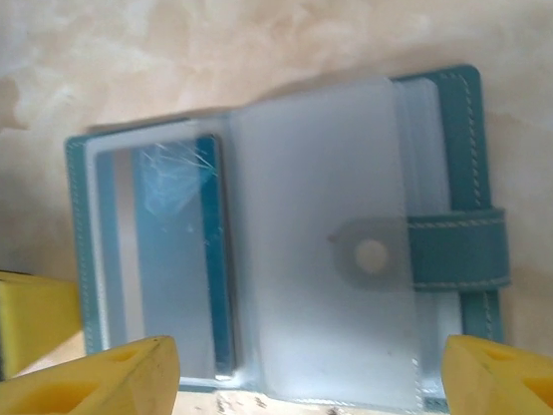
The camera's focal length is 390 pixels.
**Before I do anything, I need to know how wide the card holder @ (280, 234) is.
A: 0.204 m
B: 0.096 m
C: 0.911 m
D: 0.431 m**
B

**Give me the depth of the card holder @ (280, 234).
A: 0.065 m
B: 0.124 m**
B

